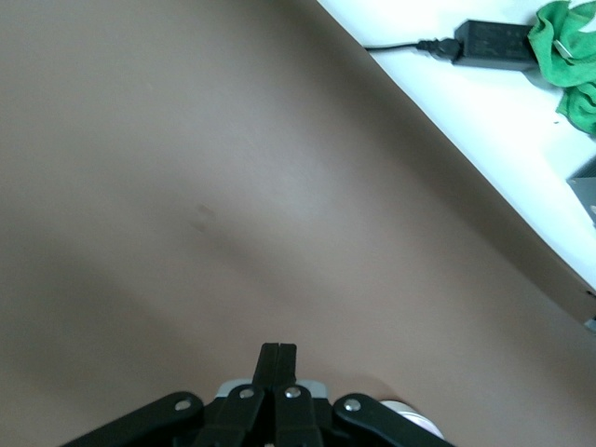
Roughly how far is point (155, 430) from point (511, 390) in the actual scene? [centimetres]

54.9 centimetres

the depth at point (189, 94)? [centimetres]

41.8 centimetres

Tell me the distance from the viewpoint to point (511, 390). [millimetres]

498 millimetres

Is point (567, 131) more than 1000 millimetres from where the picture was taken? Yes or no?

no

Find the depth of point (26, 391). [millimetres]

433 millimetres

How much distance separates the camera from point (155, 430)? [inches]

3.8 inches

